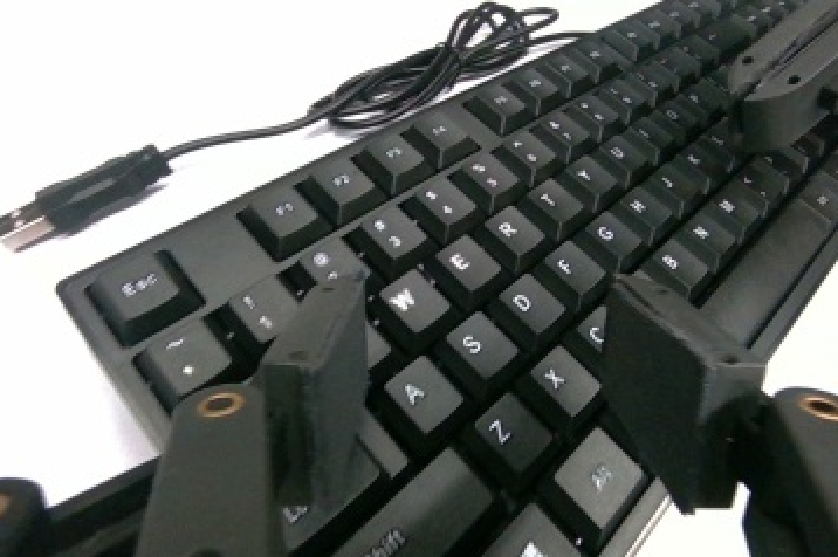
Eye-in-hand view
Would the part of the black keyboard at 567,181 survive a crop that discards the left half of the image?
Answer: yes
Which way should the camera turn, left or right, for the USB plug to still be visible after whatever is at the centre of the current view has left the frame?
Answer: left
Would a small pan to the right move the USB plug closer to the edge of the picture?
Answer: yes
